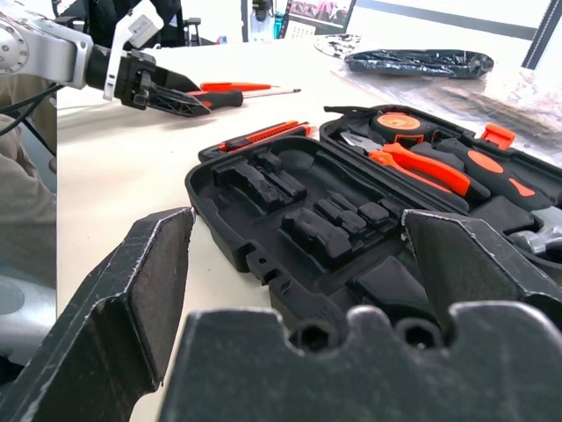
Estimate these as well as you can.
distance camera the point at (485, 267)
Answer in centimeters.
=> 6.6 cm.
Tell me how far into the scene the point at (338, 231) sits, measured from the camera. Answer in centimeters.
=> 24.0 cm.
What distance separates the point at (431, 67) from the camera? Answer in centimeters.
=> 54.8 cm.
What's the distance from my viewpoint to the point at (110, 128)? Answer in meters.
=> 0.398 m.
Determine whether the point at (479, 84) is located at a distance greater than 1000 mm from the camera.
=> No.
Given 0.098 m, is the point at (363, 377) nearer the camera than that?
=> Yes.
